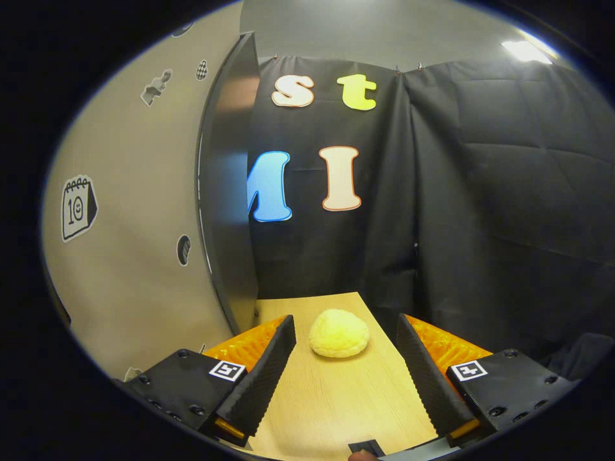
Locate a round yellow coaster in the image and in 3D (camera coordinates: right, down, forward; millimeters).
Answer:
(339, 333), at (68, 284, 430)

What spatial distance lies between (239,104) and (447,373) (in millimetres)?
590

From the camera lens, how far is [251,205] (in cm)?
70.2

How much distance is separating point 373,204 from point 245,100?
64.5cm

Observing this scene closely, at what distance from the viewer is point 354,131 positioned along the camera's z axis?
29.35 inches

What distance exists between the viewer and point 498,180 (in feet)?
1.472

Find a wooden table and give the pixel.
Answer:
(332, 404)

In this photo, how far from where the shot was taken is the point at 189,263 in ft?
0.827

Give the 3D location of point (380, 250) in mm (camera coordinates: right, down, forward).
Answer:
(302, 93, 808)

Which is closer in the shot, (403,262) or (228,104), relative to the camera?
(228,104)

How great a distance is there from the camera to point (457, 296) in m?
0.605

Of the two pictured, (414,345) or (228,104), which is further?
(228,104)

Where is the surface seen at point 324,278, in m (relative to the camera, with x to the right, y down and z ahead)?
(0.065, 0.219, 0.802)

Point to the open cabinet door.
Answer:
(128, 256)

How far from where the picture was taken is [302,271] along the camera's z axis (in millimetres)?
786

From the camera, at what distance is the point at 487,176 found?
0.486m

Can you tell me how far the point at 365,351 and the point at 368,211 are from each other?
593 millimetres

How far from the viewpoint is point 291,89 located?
0.693m

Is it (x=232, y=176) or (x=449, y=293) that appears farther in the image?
(x=449, y=293)

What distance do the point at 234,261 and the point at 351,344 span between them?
1.160ft
